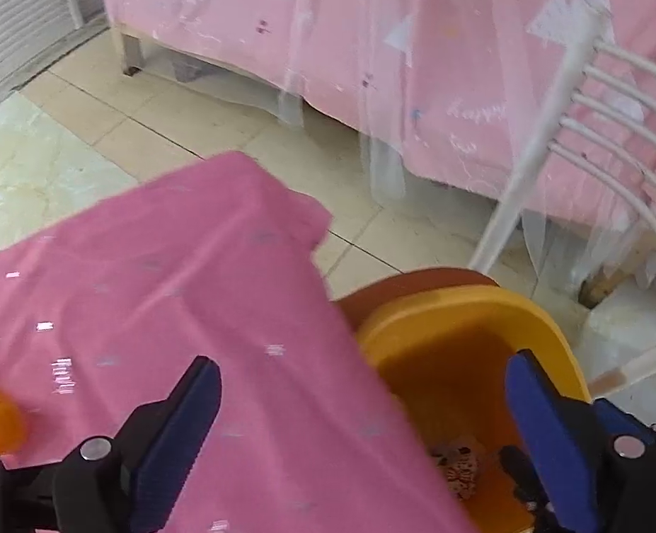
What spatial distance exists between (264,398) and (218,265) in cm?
8.7

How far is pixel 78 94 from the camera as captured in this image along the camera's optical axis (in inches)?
60.38

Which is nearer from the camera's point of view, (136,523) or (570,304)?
(136,523)

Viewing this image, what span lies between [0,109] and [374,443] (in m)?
2.192

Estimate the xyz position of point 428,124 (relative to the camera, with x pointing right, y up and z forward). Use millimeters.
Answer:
(233, 333, 961)

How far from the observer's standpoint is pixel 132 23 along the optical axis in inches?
51.34

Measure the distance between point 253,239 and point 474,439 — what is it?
0.403 metres

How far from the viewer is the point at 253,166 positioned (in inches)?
12.07

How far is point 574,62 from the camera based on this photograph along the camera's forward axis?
373 millimetres

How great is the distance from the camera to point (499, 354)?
1.427 feet

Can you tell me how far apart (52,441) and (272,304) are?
15.9cm

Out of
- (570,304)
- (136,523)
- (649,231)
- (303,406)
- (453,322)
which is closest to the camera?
(136,523)

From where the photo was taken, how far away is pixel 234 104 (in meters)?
1.480

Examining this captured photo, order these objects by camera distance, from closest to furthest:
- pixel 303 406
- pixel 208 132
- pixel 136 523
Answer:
pixel 136 523
pixel 303 406
pixel 208 132

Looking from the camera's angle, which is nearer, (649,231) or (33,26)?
(649,231)

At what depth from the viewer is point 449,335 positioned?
42.9cm

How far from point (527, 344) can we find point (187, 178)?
0.347m

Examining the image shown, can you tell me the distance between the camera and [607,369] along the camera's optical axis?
3.255ft

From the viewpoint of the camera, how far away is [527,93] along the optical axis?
0.819 m

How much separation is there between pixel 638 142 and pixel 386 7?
0.638 meters

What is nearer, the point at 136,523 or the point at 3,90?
the point at 136,523

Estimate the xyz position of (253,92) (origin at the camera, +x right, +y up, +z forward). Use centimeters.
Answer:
(-25.5, 57.6, 135.5)

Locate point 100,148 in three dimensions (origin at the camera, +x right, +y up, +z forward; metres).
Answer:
(-0.824, 0.408, 1.365)
